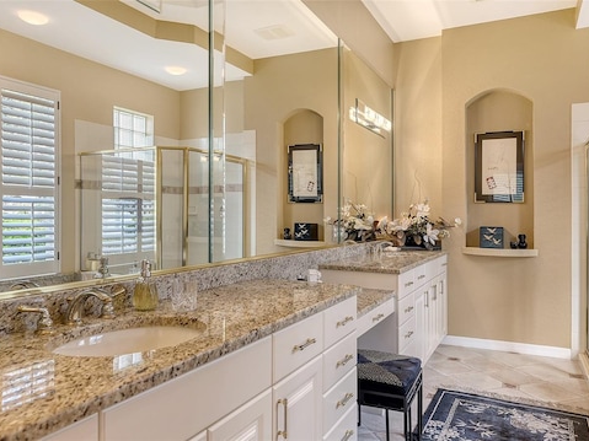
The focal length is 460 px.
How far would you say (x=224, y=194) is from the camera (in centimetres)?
222

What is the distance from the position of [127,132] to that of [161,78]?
0.96 feet

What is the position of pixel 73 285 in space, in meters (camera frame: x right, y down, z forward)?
(-0.70, 0.21, 1.45)

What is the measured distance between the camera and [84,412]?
31.4 inches

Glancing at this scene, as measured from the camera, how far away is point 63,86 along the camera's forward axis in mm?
1444

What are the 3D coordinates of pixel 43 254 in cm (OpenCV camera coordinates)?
(-77, 11, 140)

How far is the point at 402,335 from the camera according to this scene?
9.26 feet

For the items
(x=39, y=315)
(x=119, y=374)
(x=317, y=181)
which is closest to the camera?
(x=119, y=374)

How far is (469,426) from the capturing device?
2.64 metres

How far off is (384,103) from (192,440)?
382 cm

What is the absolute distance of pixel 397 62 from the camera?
15.0 ft

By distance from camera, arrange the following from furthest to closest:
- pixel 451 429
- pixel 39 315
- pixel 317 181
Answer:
pixel 317 181 > pixel 451 429 > pixel 39 315

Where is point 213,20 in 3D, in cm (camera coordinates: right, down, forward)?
(-37, -92, 208)

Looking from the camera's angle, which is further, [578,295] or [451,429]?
[578,295]

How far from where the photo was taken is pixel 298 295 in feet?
6.04

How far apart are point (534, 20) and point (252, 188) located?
10.4ft

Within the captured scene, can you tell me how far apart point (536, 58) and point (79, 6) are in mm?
3806

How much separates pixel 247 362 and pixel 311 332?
0.41m

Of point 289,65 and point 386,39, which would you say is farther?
point 386,39

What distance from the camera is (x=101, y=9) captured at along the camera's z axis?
5.15 feet

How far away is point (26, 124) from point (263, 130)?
53.1 inches

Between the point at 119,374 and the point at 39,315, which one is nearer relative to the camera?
the point at 119,374

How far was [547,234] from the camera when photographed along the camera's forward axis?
3.91 m
